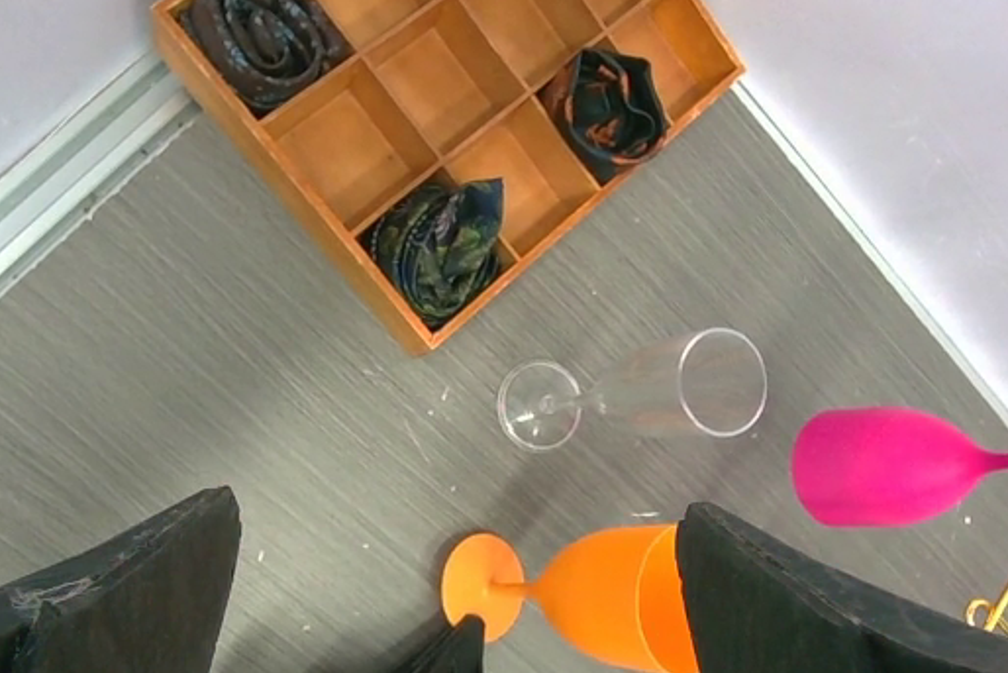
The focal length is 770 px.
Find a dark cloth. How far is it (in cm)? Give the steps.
Pixel: (604, 104)
Opposite edges: (577, 55), (646, 160)
Size in pixels = sqrt((646 - 577)^2 + (160 - 55)^2) = 126 px
Actual size ≈ 8.3 cm
Distance from the camera = focal length * actual size / size in pixels = 770 * 8.3 / 126 = 50.7 cm
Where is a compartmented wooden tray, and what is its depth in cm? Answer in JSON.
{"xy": [377, 128], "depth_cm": 53.3}
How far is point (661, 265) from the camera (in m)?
0.615
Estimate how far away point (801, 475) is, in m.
0.524
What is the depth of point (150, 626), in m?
0.108
